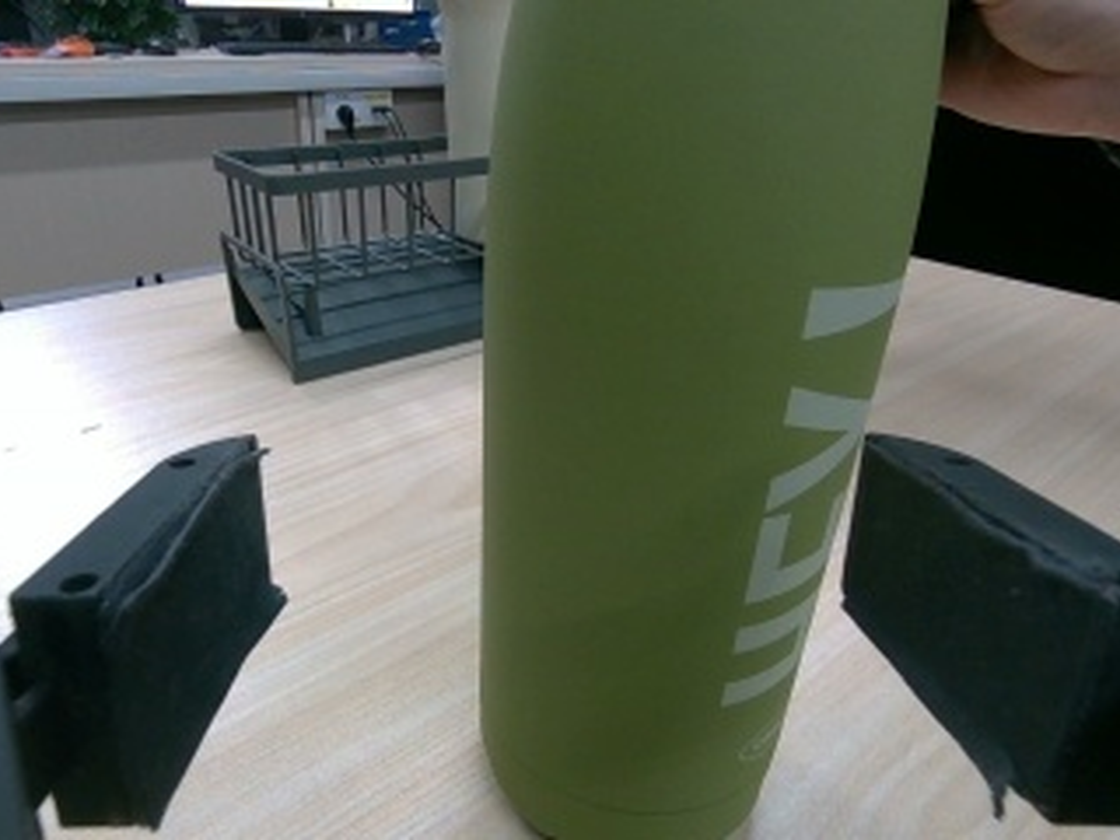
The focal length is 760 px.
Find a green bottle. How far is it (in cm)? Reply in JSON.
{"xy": [712, 134], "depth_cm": 9.4}
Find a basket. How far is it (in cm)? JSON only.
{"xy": [351, 264], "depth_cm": 46.1}
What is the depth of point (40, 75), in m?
1.326
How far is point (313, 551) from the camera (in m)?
0.265
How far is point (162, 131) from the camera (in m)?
1.508
